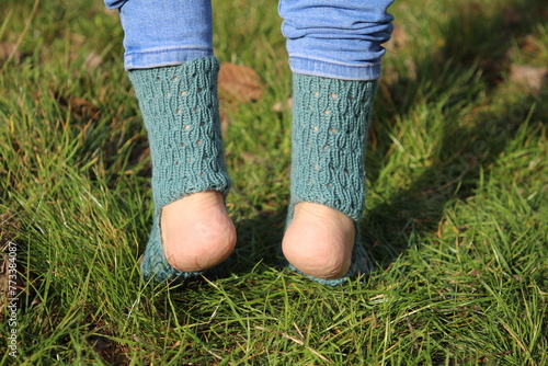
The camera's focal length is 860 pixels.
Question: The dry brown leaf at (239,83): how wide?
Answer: approx. 6.1cm

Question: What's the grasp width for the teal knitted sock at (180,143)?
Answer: approx. 8.0cm

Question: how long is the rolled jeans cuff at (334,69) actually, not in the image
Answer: approx. 9.7cm

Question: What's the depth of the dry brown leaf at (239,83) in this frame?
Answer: approx. 140.3cm

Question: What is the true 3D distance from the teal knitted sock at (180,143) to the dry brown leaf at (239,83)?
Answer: approx. 47.1cm

